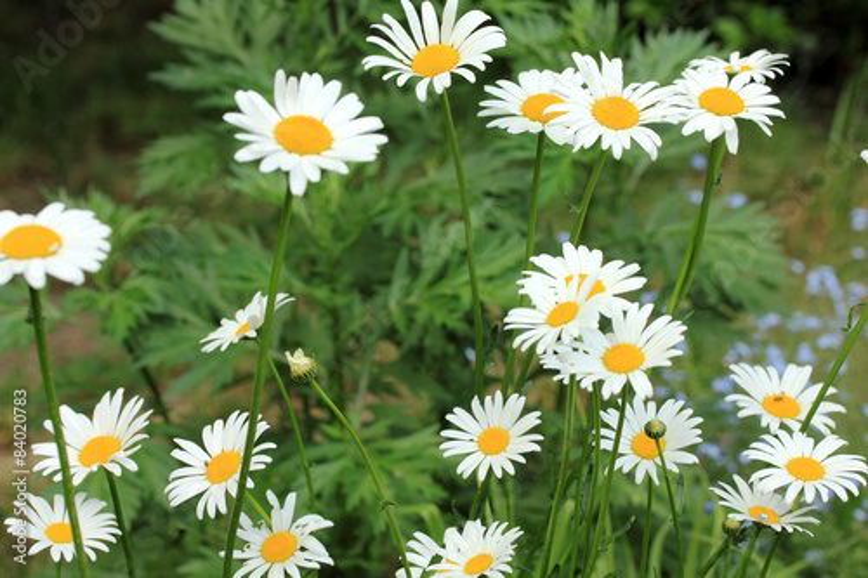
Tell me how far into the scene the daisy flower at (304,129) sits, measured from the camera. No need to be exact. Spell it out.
Four hundred forty-three millimetres
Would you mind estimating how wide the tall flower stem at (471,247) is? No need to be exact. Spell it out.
Three millimetres
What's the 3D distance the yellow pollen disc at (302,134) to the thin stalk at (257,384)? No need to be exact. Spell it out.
Eighty-two millimetres
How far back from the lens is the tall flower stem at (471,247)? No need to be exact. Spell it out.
Five hundred twenty millimetres
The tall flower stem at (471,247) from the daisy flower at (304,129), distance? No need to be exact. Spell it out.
One hundred two millimetres
